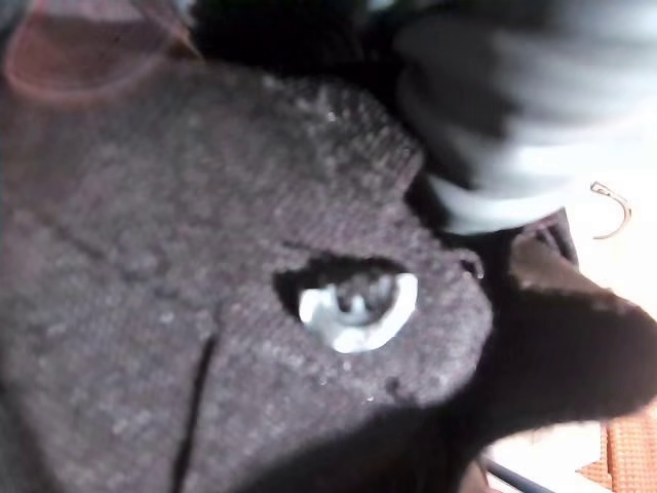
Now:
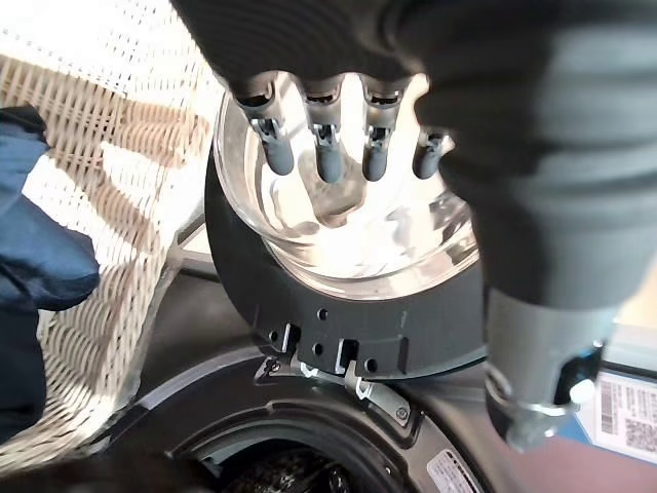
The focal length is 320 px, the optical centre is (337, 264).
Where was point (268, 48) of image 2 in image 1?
moved
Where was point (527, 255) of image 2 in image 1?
on the gripper
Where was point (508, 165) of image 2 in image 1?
on the gripper
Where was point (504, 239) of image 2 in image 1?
on the gripper
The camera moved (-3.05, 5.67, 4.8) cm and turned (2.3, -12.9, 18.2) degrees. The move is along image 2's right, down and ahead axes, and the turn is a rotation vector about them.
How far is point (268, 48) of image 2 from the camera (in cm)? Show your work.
Same point in image 1: it moved, so can't triangulate
Depth ≈ 7.2 cm
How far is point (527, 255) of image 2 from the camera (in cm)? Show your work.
Same point in image 1: it moves with the camera, so can't triangulate
Depth ≈ 6.0 cm
